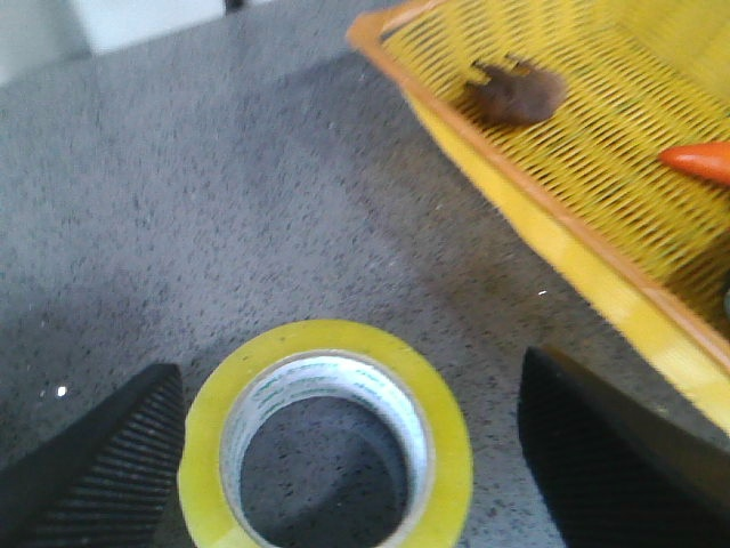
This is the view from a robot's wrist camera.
<question>Is the distance from the camera to the spot at column 662, row 373 smaller than the distance from the camera to the spot at column 248, row 391?</question>
<answer>no</answer>
<question>Can you tell how far the spot at column 706, row 74 is from the camera in inches?</question>
<answer>about 16.8 inches</answer>
<question>Is the spot at column 292, row 512 further away from the camera than the spot at column 88, row 187?</question>
<answer>no</answer>
<question>How far is the spot at column 268, row 513 to the spot at column 706, row 74 in inches?</question>
<answer>about 16.9 inches</answer>
<question>Give me the depth of the spot at column 268, row 513. (Unit: inches)</question>
<answer>about 9.8 inches</answer>
